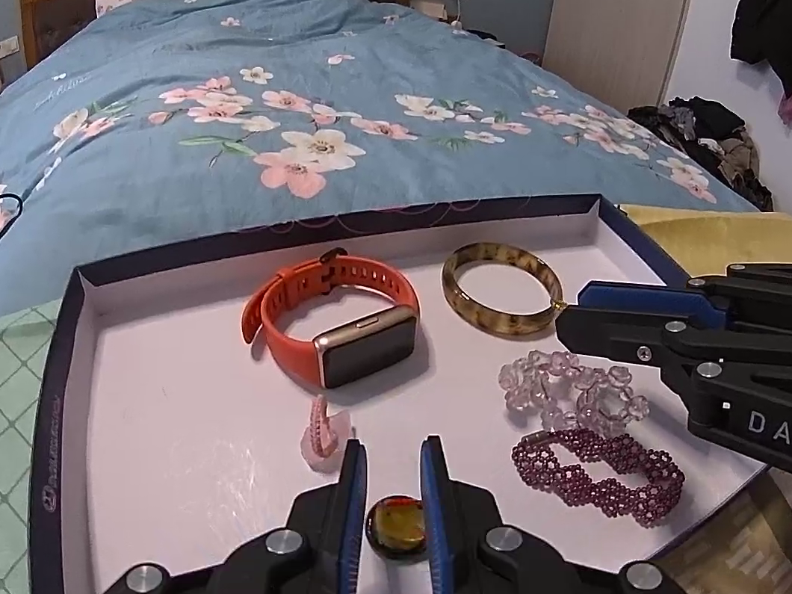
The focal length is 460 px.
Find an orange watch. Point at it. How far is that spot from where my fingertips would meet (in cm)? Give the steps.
Where the fingertips would meet: pixel (389, 454), depth ≈ 13.1 cm
Orange watch: pixel (354, 350), depth ≈ 17.1 cm
Ahead = object depth − fingertip depth = 17.1 − 13.1 = 4.0 cm
Right of the fingertips ≈ -1.3 cm
Down from the fingertips ≈ -2.9 cm
Straight-line distance = √(ahead² + right² + down²) = √(4.0² + (-1.3)² + (-2.9)²) = 5.1 cm
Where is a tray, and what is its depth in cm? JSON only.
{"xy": [167, 432], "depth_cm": 15.9}
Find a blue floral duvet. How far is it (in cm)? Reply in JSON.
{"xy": [288, 98], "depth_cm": 63.3}
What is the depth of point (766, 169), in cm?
116.4
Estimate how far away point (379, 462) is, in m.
0.16
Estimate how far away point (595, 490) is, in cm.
15.4
